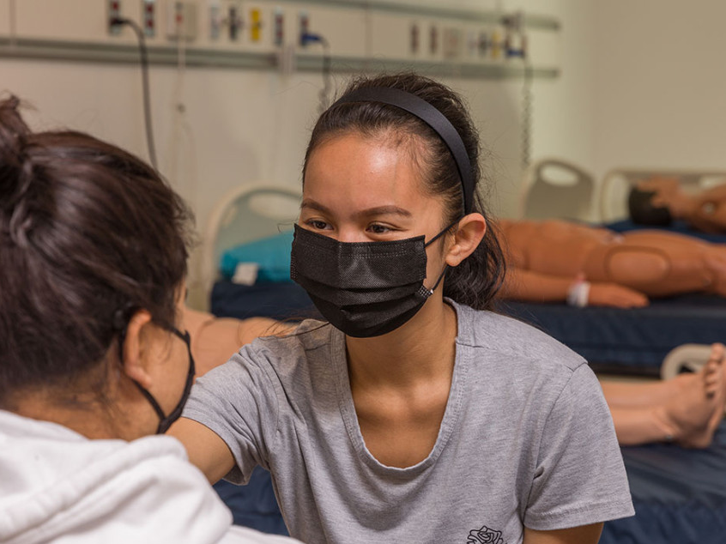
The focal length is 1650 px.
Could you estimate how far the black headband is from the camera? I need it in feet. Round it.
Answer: 5
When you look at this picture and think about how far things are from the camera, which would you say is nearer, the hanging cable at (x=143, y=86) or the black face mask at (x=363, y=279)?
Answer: black face mask
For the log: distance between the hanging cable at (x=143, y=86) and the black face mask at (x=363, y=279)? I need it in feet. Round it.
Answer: 7
